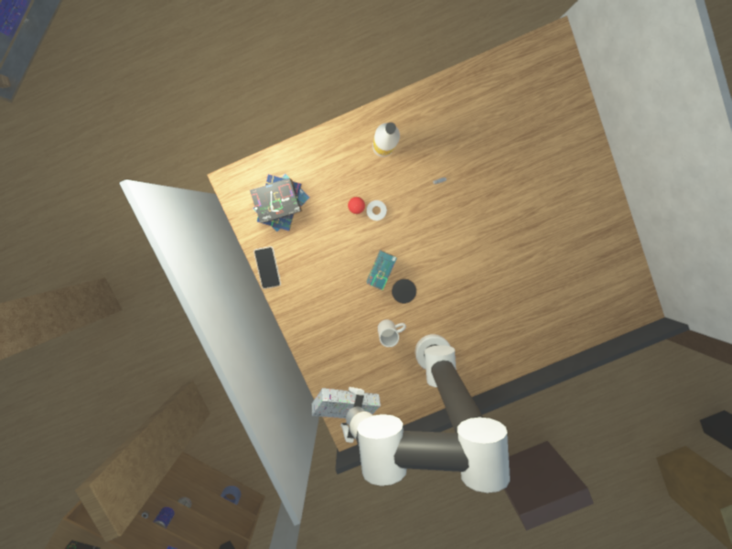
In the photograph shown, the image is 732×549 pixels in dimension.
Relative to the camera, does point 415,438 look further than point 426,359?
No

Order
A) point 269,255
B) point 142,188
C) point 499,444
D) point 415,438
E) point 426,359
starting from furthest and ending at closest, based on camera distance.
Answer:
point 269,255, point 426,359, point 142,188, point 415,438, point 499,444

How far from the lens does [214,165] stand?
225.6 cm

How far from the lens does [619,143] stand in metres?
1.392

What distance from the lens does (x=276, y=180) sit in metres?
1.402

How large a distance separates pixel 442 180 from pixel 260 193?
0.629 metres

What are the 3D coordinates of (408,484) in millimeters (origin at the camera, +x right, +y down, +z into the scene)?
(269, 1327, 2566)

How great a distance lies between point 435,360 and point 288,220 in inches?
27.43

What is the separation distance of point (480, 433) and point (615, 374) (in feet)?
6.903

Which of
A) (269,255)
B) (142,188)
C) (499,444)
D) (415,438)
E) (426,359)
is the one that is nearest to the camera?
(499,444)

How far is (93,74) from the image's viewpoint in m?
2.173

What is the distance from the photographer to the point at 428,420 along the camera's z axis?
60.56 inches

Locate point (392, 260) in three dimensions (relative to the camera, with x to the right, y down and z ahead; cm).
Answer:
(9.4, -4.9, 141.3)

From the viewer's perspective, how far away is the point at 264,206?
4.438 feet

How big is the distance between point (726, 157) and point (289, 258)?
129.9cm

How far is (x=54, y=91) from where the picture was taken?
2.179 metres

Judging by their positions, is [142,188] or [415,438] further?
[142,188]

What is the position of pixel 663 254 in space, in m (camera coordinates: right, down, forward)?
(1.035, -0.068, 1.410)

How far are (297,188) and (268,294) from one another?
398 millimetres

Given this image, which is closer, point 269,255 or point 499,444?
point 499,444

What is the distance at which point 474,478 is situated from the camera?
84.5cm

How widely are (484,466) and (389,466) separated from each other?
19.9 cm

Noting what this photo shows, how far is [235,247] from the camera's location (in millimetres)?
1843
